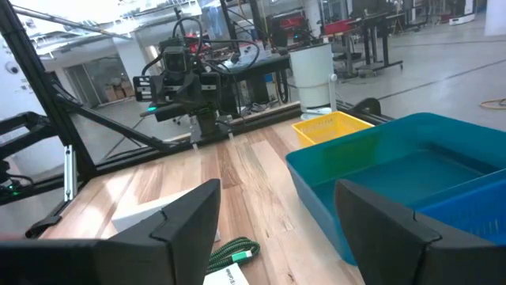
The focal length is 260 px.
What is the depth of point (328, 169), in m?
0.421
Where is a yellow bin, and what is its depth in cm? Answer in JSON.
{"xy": [322, 129], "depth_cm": 56.6}
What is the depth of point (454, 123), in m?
0.378
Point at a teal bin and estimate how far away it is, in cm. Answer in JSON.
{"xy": [425, 153], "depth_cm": 42.8}
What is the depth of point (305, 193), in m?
0.342
